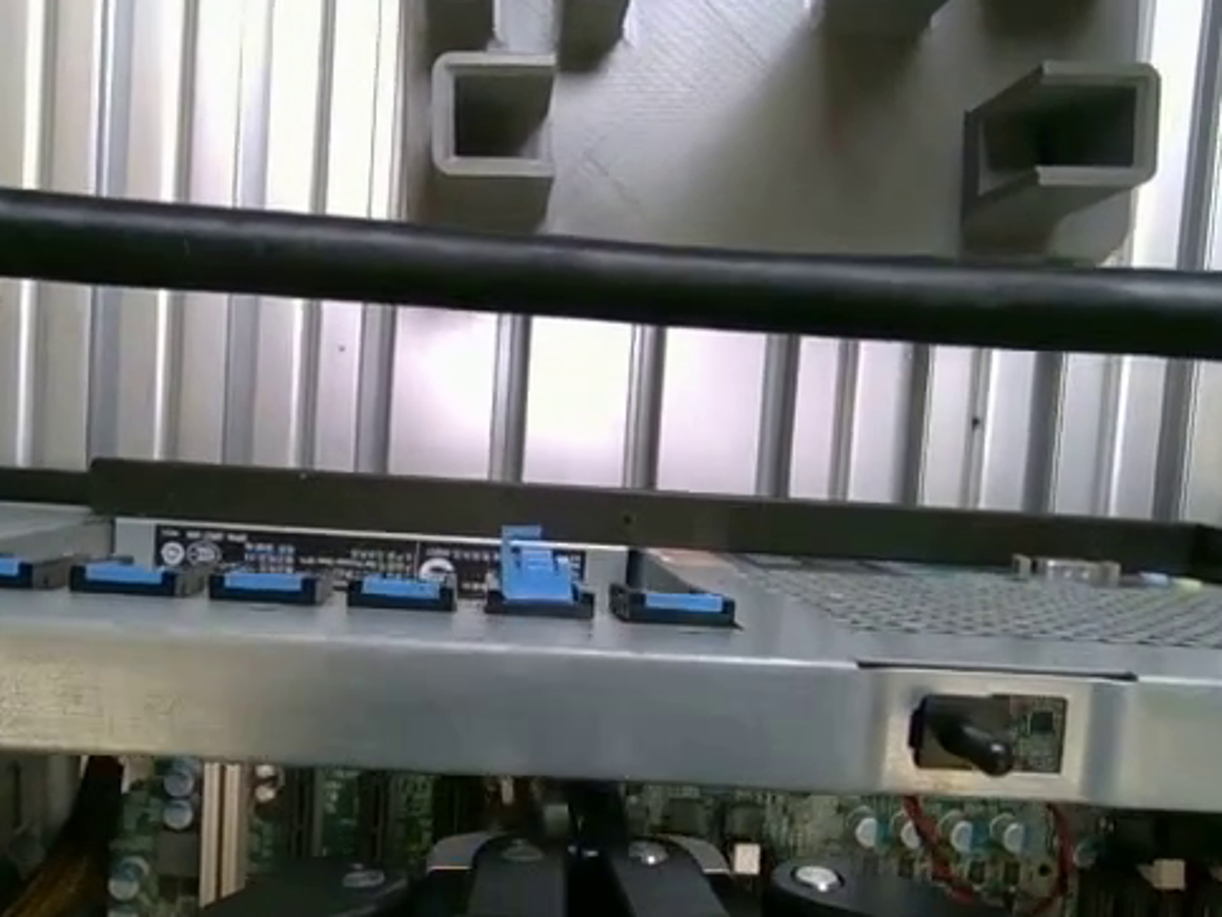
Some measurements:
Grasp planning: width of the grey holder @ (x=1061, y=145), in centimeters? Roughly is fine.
5 cm

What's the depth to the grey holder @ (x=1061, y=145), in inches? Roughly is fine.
11 in

